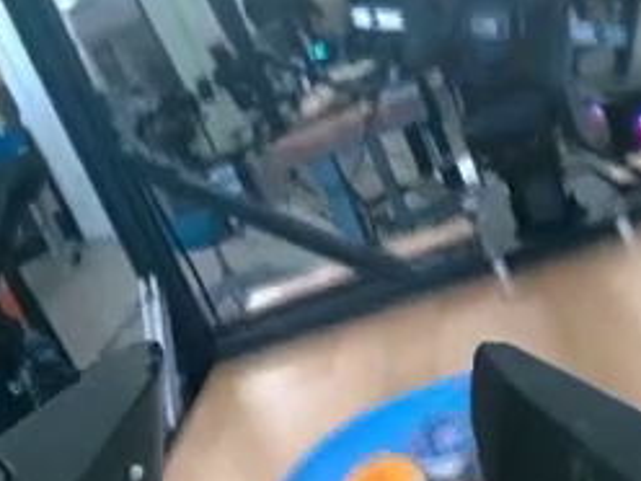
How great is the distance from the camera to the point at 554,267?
0.75 m

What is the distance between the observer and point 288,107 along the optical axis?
2.65 meters

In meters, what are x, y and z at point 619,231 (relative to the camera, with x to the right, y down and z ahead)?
(0.256, -0.007, 0.748)

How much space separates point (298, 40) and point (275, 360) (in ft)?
7.93

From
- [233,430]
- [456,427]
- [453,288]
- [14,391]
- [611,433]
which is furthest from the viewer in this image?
[14,391]

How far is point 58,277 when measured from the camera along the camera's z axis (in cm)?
391.7

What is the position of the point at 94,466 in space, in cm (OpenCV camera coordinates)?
(-2.1, 2.1, 7.5)

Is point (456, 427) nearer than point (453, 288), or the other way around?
point (456, 427)

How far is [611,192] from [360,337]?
0.842 feet

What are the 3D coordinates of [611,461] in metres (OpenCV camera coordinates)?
(0.026, 0.020, 0.078)

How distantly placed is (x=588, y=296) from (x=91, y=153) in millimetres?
463

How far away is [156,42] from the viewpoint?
3832 mm

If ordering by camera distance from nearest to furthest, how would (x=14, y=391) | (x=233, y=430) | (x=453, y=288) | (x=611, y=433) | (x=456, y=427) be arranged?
(x=611, y=433)
(x=456, y=427)
(x=233, y=430)
(x=453, y=288)
(x=14, y=391)

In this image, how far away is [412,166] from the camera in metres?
2.54

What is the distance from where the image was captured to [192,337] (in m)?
0.86

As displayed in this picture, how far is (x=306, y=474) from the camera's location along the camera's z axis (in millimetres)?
526

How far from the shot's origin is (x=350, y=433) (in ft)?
1.80

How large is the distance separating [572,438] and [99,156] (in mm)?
758

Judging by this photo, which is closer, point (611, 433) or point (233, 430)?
point (611, 433)

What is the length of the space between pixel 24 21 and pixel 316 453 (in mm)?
474

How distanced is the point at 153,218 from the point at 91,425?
764 millimetres

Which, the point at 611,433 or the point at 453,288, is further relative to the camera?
the point at 453,288

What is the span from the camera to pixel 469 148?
0.76 m
